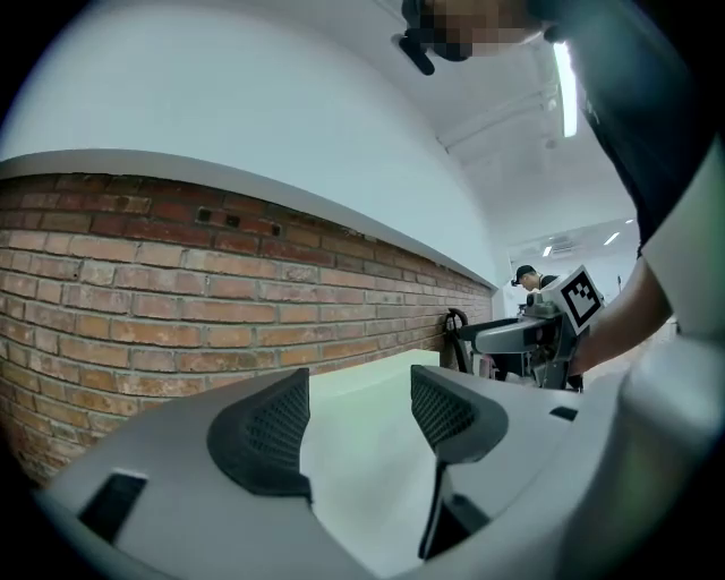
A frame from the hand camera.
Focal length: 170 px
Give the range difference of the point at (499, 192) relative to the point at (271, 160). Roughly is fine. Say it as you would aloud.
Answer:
two hundred centimetres
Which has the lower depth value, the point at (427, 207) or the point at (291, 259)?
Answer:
the point at (291, 259)
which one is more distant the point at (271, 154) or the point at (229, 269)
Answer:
the point at (229, 269)
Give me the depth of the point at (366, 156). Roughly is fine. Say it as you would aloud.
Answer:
fifty-three centimetres
